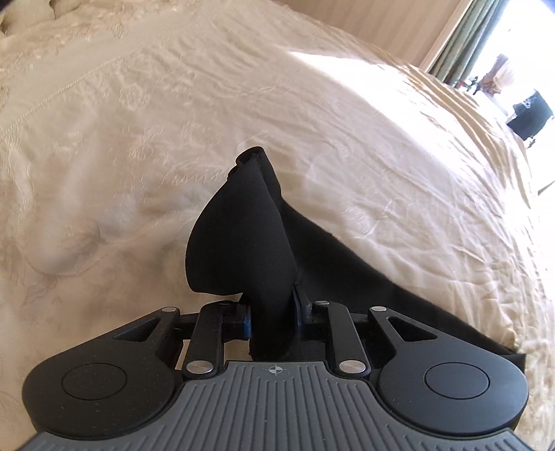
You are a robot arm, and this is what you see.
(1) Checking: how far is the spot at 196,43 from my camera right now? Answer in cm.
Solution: 38.5 cm
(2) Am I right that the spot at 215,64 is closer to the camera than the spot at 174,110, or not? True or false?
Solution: false
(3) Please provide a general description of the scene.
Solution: A dark garment lies partly bunched up on a wide, wrinkled, light-coloured cloth surface that resembles a bed. The black gripper is visible along the bottom edge of the view. Bright light and a curtain can be seen in the upper right corner.
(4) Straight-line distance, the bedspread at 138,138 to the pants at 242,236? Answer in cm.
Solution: 21.3 cm
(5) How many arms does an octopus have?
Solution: An octopus has eight arms.
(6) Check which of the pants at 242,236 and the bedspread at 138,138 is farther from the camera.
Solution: the bedspread
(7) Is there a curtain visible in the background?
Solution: Yes, a curtain is visible in the background.
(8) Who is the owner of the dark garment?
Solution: The photo cannot show that.
